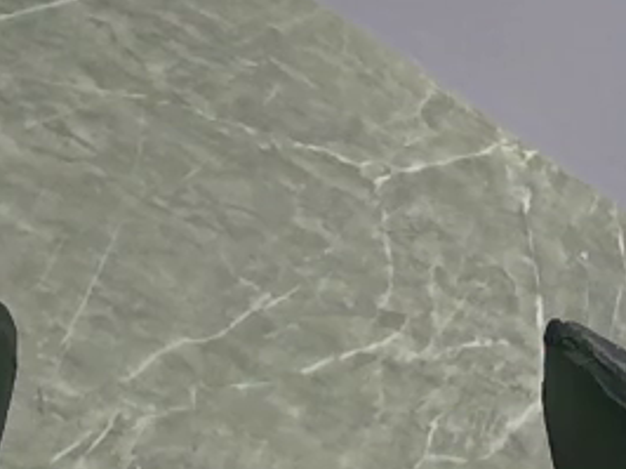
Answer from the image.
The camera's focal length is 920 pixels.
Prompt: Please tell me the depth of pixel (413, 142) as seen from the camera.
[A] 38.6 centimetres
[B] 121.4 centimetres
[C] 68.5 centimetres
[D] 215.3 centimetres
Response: [C]

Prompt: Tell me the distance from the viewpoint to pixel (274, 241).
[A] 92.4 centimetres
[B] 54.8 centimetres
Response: [B]

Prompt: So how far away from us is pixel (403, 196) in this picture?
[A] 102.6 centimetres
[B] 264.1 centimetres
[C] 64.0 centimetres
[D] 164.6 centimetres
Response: [C]

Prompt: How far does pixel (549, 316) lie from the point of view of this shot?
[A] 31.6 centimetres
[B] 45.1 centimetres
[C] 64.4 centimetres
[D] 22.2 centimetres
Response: [C]

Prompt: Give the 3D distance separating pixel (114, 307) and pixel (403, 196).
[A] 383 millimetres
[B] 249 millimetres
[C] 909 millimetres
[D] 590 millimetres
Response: [B]

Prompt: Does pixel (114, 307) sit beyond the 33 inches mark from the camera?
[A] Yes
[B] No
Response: [B]

